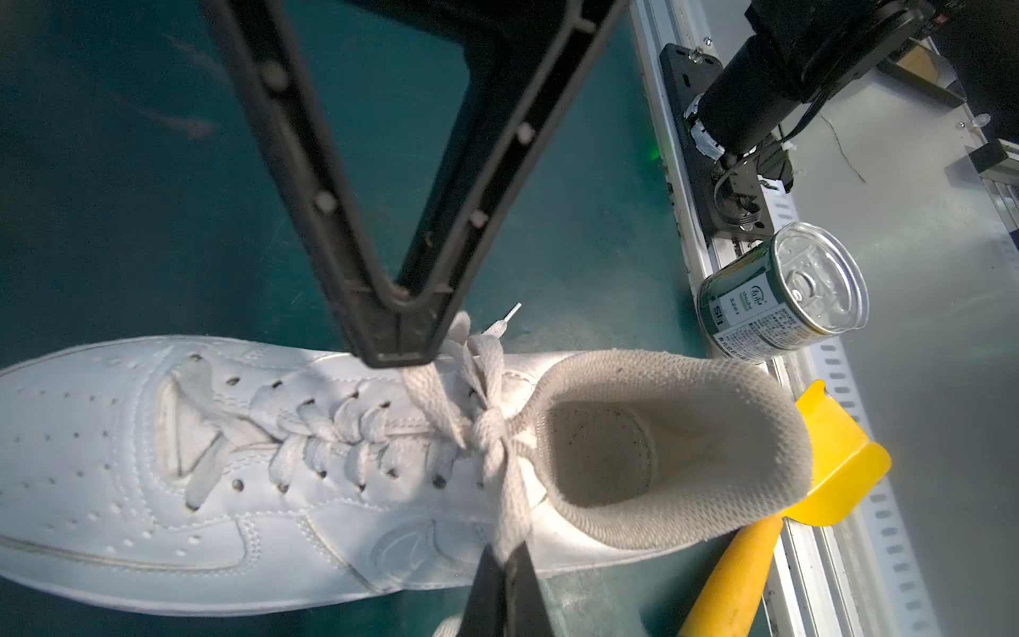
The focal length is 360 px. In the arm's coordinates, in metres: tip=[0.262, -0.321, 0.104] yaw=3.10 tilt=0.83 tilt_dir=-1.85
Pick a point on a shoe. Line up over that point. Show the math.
Shoe: pixel (221, 476)
Where the gripper would land: (453, 523)
Offset right in the picture ≈ -0.078 m
Offset up in the picture ≈ 0.020 m
Picture right, in the arm's axes = (cos(yaw), sin(yaw)) = (cos(3.10), sin(3.10)) = (-0.999, 0.042)
Picture up, in the arm's axes = (-sin(yaw), cos(yaw)) = (-0.042, -0.999)
Move = offset right × picture right + offset up × picture up = -0.078 × (-0.999, 0.042) + 0.020 × (-0.042, -0.999) = (0.077, -0.023) m
Target = tip + move = (0.262, -0.321) + (0.077, -0.023) = (0.339, -0.344) m
Length of the move = √(0.077² + (-0.023)²) = 0.080 m
Lined up already (within 0.02 m)? 0.080 ≥ 0.02, so no
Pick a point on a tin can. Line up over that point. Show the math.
Tin can: pixel (787, 297)
Where the gripper would land: (453, 523)
Offset right in the picture ≈ 0.187 m
Offset up in the picture ≈ 0.112 m
Picture right, in the arm's axes = (cos(yaw), sin(yaw)) = (cos(3.10), sin(3.10)) = (-0.999, 0.042)
Picture up, in the arm's axes = (-sin(yaw), cos(yaw)) = (-0.042, -0.999)
Move = offset right × picture right + offset up × picture up = 0.187 × (-0.999, 0.042) + 0.112 × (-0.042, -0.999) = (-0.192, -0.104) m
Target = tip + move = (0.262, -0.321) + (-0.192, -0.104) = (0.070, -0.425) m
Length of the move = √((-0.192)² + (-0.104)²) = 0.218 m
Lined up already (within 0.02 m)? 0.218 ≥ 0.02, so no
